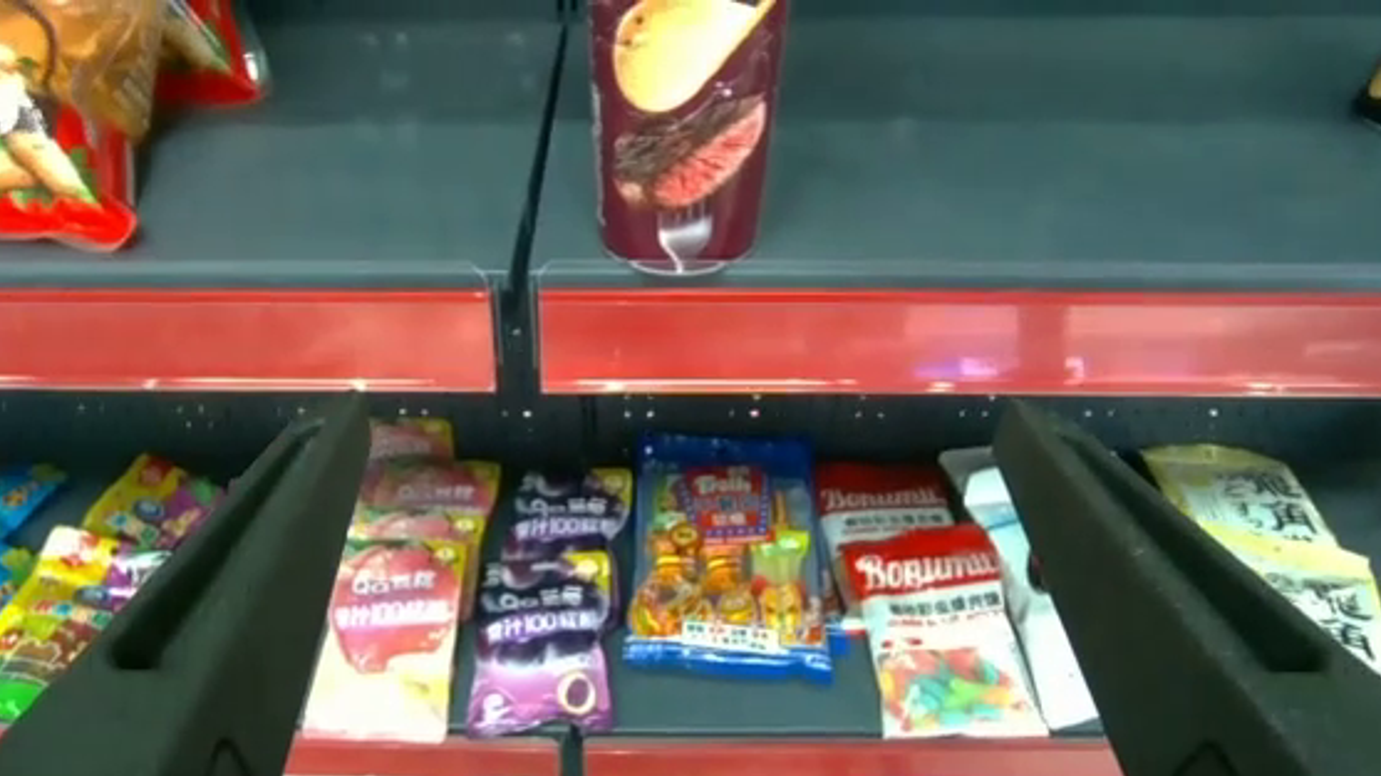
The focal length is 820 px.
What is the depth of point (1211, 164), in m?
0.374
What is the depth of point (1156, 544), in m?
0.097
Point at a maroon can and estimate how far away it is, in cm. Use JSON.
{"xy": [685, 50], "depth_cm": 25.4}
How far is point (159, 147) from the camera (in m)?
0.399
